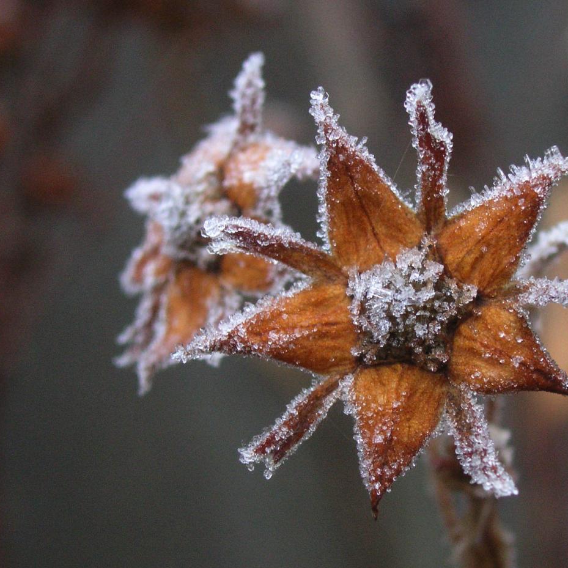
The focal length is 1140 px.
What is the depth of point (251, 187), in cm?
6.0
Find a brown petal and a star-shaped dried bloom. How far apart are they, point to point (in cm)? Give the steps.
Brown petal: at (359, 198), depth ~ 5.3 cm
Star-shaped dried bloom: at (400, 304), depth ~ 5.4 cm
Offset in the image plane ~ 0.5 cm
Depth offset = 5.4 - 5.3 = 0.1 cm
Straight-line distance = sqrt(offset in the image plane**2 + depth offset**2) = sqrt(0.5**2 + 0.1**2) = 0.5 cm
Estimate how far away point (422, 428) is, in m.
0.052
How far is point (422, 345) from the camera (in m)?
0.054
